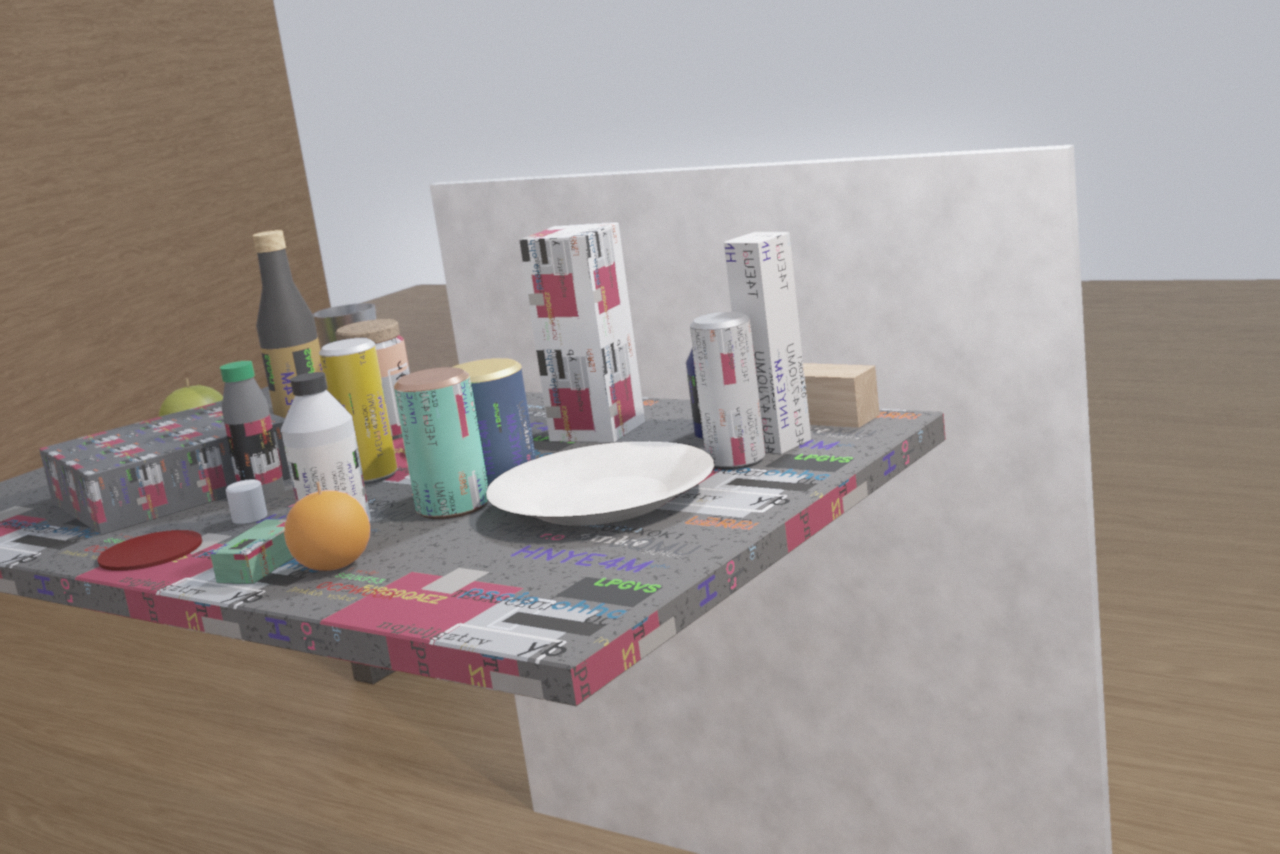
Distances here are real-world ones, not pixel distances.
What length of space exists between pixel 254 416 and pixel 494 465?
0.248m

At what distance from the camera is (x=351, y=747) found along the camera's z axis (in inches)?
109.26

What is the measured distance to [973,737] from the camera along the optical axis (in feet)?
6.362

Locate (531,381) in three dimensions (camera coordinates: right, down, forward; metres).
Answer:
(-0.156, -0.066, 2.193)

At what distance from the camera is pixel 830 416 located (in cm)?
144.4

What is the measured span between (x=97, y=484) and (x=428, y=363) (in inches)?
178.69

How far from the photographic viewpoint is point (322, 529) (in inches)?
47.31

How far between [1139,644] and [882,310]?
1.232 m

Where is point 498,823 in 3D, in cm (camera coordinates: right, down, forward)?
(-22.7, 63.7, 244.2)

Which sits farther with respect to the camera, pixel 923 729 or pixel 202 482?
pixel 923 729

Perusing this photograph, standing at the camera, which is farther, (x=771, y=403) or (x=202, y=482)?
(x=202, y=482)

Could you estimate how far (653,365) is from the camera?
6.751 ft

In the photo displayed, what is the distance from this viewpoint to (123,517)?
142.4cm

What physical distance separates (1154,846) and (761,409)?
1.151m

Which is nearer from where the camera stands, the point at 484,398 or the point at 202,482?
the point at 484,398

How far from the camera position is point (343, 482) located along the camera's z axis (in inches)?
51.78

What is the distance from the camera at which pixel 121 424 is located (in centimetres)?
519.8

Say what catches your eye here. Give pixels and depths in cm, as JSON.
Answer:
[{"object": "box", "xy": [252, 554], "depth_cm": 122.6}, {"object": "bottle", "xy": [283, 323], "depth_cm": 156.8}]
